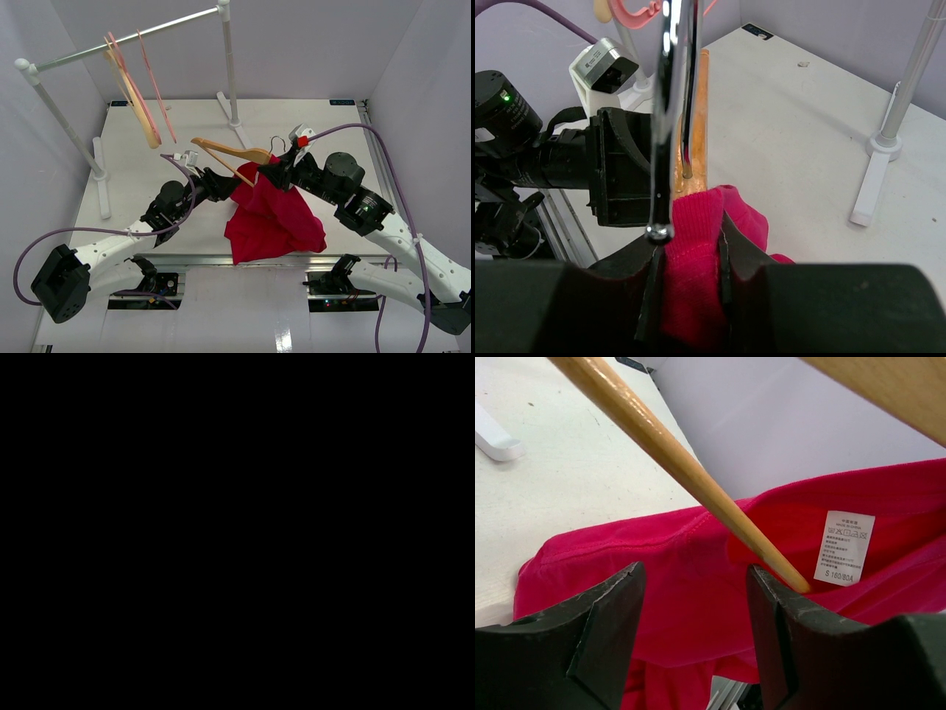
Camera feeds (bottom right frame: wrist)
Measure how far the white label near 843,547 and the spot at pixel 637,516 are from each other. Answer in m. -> 0.370 m
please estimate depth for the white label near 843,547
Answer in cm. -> 15.6 cm
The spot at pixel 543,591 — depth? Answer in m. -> 0.246 m
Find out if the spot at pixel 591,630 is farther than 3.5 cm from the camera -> yes
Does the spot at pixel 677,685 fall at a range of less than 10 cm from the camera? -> no
